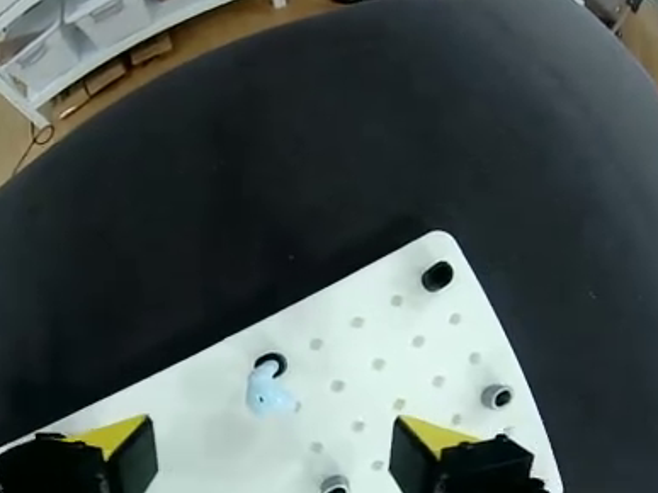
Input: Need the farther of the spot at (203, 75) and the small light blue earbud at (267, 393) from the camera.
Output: the spot at (203, 75)
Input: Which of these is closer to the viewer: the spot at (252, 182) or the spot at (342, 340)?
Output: the spot at (342, 340)
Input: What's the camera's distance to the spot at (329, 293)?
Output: approximately 151 mm
